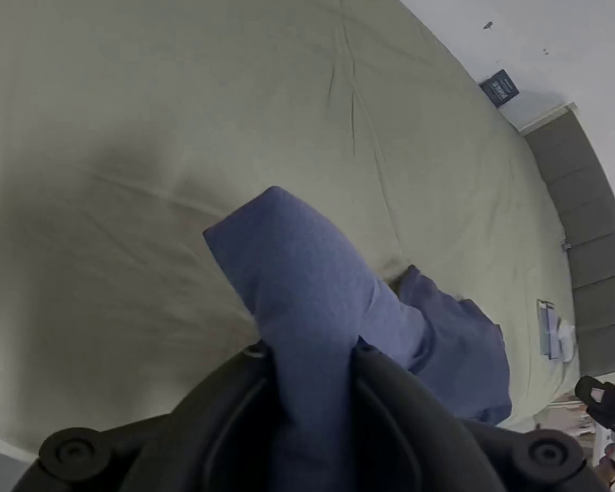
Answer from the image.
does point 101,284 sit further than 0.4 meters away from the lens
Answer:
No.
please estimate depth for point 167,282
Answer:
Around 0.19 meters.
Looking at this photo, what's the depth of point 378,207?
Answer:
Around 0.34 meters.
